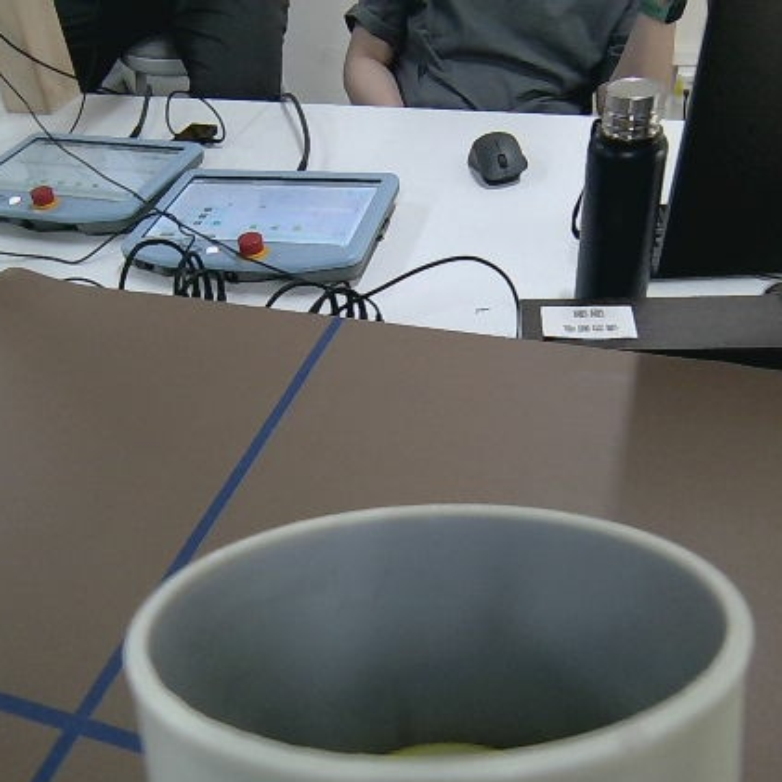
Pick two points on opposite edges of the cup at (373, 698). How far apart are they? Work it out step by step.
True size ≈ 7.3 cm
Edge pixels: (134, 698), (742, 698)
Size in pixels = 742 − 134 = 608 px
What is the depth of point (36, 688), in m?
0.49
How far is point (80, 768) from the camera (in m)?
0.45
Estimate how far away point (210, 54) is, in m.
1.56
